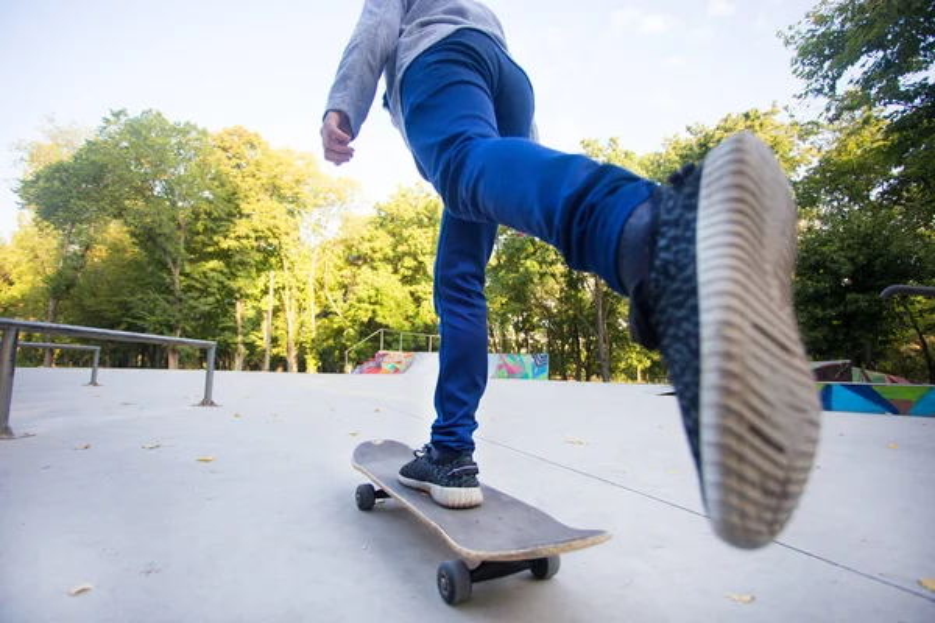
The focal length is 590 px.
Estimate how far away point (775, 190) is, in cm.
65.7
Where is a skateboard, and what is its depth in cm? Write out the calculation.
Location: (471, 530)
Edge pixels: (352, 461), (558, 564)
Apparent span = √((558 - 352)² + (564 - 461)²) = 230 px
True span ≈ 41.0 cm
Depth = focal length × true span / apparent span = 590 × 41.0 / 230 = 105.2 cm
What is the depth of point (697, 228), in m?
0.637
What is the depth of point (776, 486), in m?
0.602
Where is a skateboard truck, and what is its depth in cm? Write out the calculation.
Location: (485, 572)
Edge pixels: (438, 583), (560, 561)
Apparent span = √((560 - 438)² + (583 - 561)²) = 124 px
True span ≈ 20.2 cm
Depth = focal length × true span / apparent span = 590 × 20.2 / 124 = 96.1 cm
